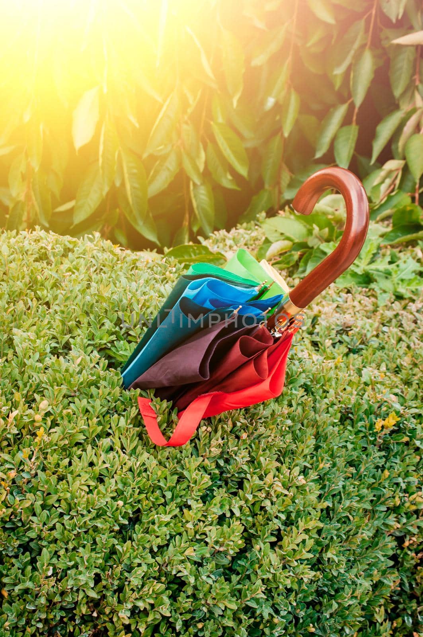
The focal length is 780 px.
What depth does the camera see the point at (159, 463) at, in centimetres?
The point at (159, 463) sits about 89 cm away.
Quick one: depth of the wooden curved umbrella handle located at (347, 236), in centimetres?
Estimated at 82 cm.
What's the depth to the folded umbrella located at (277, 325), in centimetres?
Close to 88 cm.
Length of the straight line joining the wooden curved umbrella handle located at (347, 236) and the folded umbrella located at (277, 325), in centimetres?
Roughly 13 cm in a straight line.
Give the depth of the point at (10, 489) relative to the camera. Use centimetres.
Depth: 84 cm.
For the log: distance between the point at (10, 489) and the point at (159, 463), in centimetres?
That's roughly 17 cm.
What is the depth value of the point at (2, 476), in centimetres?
It's about 83 cm away.
